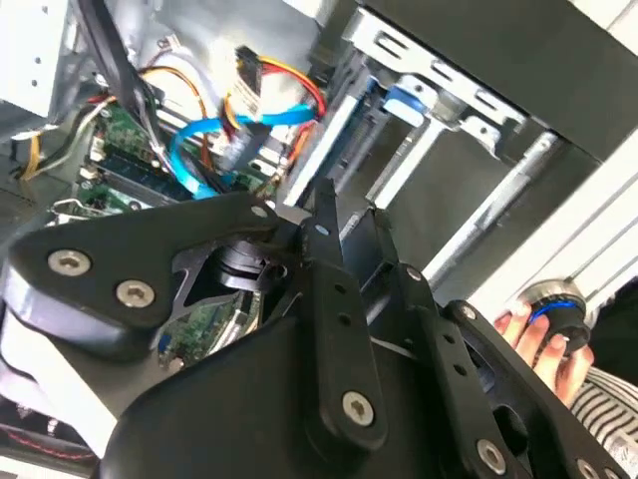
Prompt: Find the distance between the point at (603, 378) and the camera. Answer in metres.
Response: 0.678 m

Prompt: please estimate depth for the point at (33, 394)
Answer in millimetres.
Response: 71 mm

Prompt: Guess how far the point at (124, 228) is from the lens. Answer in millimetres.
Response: 81 mm

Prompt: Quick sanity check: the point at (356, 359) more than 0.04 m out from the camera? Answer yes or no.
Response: yes

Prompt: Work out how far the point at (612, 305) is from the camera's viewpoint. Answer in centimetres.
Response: 67.7 cm

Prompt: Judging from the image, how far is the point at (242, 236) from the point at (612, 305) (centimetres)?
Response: 79.1 cm

